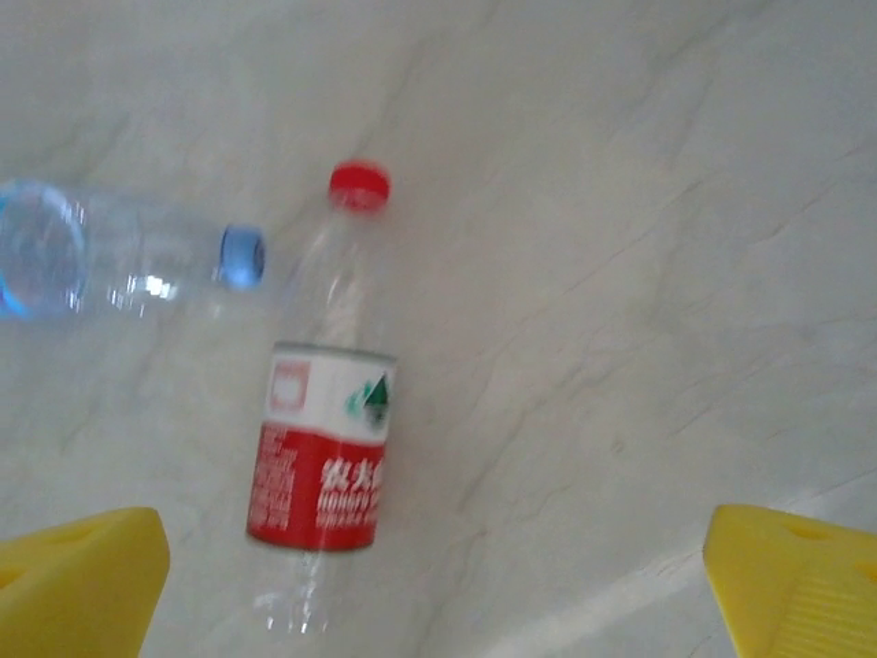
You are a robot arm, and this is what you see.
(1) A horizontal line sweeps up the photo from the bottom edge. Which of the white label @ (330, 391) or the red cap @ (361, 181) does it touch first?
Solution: The white label
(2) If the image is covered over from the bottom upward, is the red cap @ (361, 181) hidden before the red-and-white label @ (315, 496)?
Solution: No
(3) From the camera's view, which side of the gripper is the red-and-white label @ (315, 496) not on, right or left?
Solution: Right
